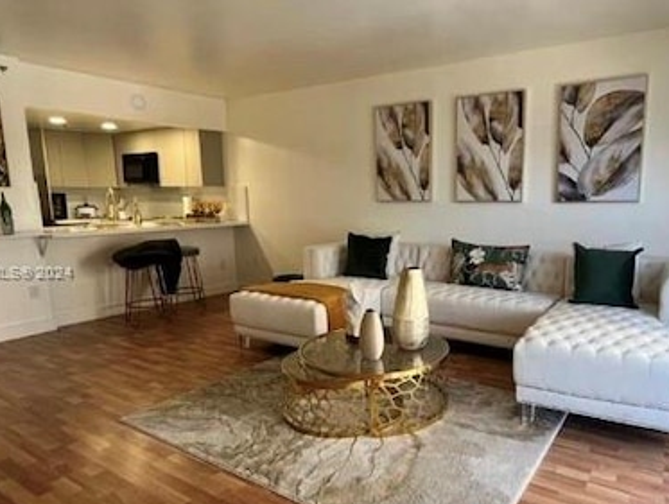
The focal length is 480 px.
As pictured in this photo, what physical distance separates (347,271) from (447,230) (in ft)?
3.61

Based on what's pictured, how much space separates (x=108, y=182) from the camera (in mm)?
6984

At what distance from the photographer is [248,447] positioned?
2536 mm

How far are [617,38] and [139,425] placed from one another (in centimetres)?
435

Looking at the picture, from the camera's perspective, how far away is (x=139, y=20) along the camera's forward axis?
3.67m

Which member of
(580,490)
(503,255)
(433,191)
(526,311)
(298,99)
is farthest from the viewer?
(298,99)

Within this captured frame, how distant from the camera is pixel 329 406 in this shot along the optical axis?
2.92 meters

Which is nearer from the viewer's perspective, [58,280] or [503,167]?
[503,167]

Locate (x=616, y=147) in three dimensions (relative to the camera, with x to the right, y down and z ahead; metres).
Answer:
(2.31, -0.85, 3.61)

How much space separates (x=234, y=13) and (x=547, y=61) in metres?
2.53

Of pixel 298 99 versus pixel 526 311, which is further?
pixel 298 99

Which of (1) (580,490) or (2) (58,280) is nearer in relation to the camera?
(1) (580,490)

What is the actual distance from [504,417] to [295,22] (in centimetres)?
302

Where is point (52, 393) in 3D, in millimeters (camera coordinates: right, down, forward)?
(-1835, 962, 3483)

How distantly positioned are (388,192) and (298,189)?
1338 mm

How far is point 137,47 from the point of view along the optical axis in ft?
14.3

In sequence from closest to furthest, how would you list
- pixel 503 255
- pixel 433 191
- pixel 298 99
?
pixel 503 255 → pixel 433 191 → pixel 298 99

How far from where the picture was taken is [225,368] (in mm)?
3742

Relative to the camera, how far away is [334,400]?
9.80ft

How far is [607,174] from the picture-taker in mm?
3670

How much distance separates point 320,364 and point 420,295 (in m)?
0.71

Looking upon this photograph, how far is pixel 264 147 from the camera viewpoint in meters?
6.29

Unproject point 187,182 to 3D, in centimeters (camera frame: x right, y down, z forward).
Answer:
(-181, -88, 657)
